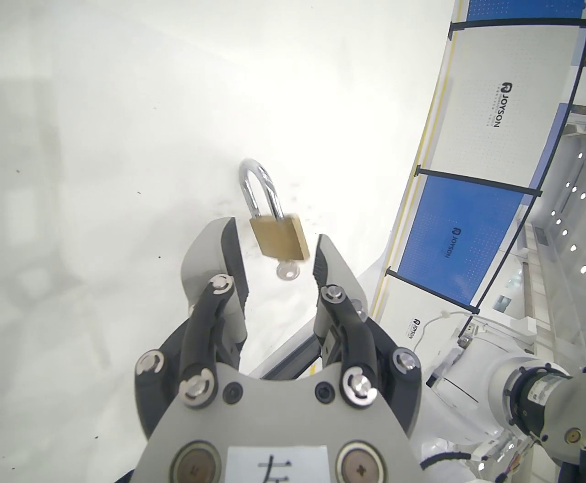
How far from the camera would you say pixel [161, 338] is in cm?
17 cm
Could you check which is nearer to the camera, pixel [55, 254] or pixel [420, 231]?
pixel [55, 254]
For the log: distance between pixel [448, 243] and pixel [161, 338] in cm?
322 cm
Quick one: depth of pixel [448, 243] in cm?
261 cm
